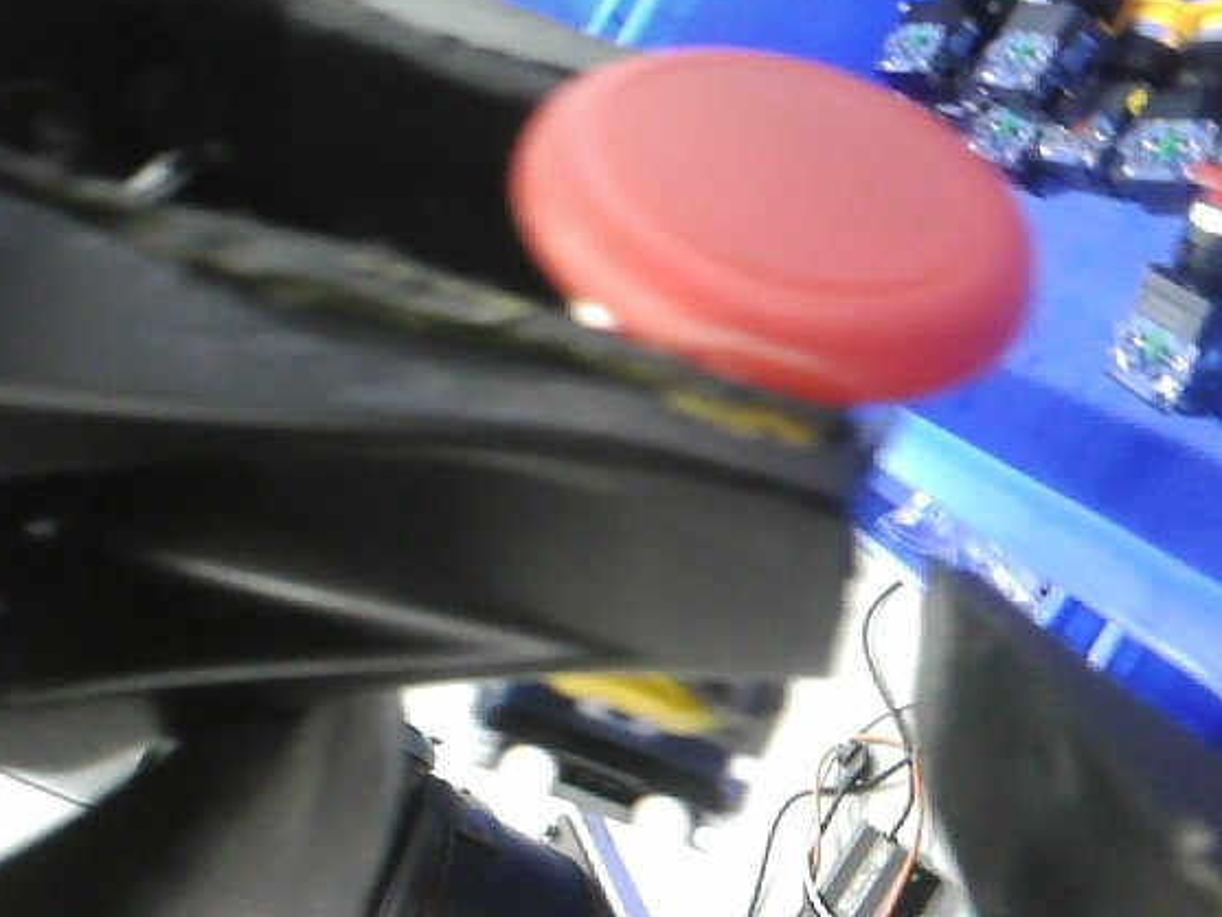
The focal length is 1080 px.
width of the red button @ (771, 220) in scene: 3.8cm
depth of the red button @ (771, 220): 7.3cm
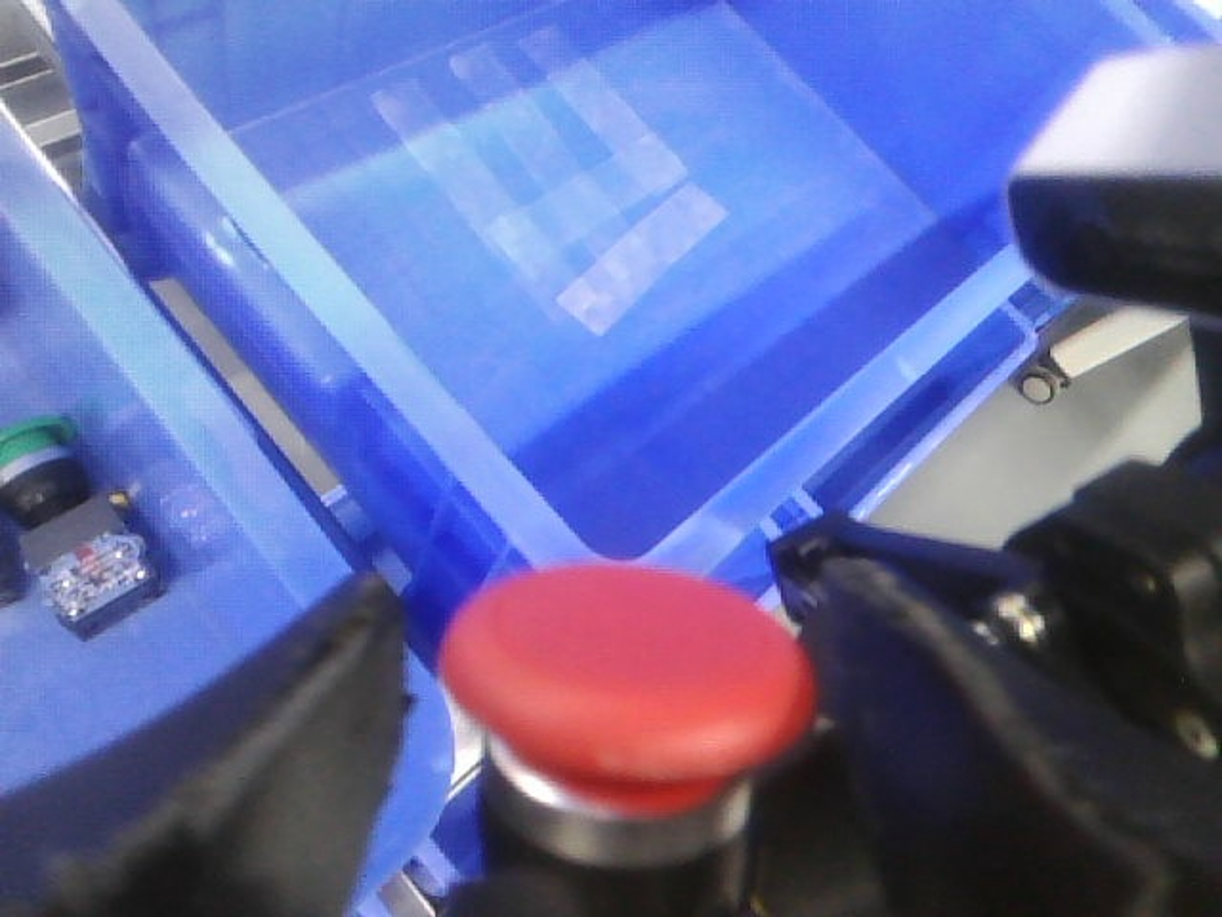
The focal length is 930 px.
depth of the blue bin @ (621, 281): 51.7cm
